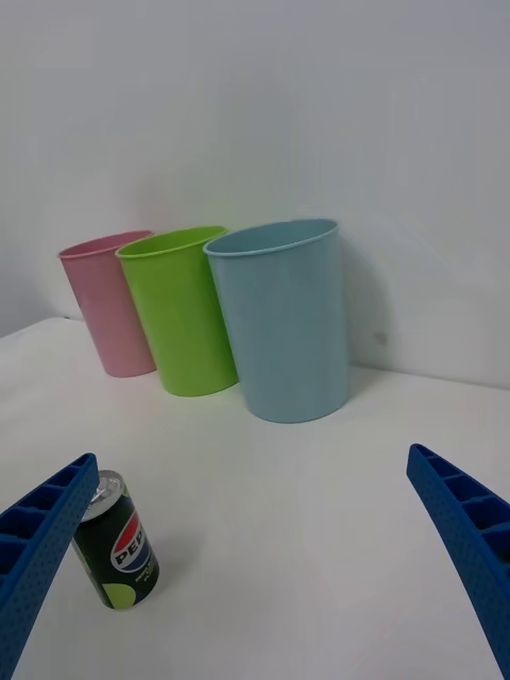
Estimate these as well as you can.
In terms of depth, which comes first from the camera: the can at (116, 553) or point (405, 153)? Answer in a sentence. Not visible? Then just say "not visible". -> The nearer one is the can at (116, 553).
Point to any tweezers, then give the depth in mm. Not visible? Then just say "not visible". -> not visible
